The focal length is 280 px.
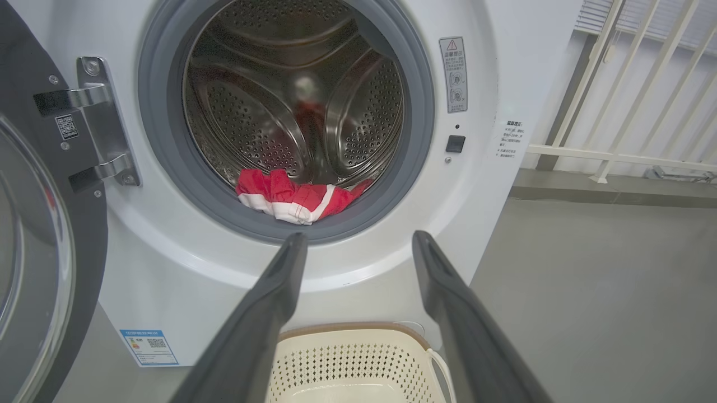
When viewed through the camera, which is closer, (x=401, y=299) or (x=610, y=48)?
(x=401, y=299)

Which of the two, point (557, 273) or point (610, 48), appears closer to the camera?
point (557, 273)

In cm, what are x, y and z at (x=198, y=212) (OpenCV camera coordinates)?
(-20.9, 2.4, 35.4)

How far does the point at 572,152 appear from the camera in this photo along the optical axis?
1365 millimetres

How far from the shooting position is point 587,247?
3.200ft

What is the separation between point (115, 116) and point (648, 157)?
2.081 meters

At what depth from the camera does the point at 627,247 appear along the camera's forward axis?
992 millimetres

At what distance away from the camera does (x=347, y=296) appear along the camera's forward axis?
441mm

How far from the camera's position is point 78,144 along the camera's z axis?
24.4 centimetres

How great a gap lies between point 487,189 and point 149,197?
0.437 m

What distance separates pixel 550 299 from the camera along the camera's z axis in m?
0.752

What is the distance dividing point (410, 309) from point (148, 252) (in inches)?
16.15

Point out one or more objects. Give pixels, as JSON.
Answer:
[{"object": "rubber ring", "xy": [177, 158]}, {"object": "drum", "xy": [291, 112]}, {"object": "washing machine door", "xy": [50, 223]}]

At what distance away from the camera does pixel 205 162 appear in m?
0.373

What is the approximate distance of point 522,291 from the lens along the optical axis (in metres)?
0.769

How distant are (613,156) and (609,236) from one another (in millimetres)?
542

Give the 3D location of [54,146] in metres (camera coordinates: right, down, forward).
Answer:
(-0.262, -0.041, 0.221)

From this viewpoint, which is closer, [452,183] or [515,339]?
[452,183]
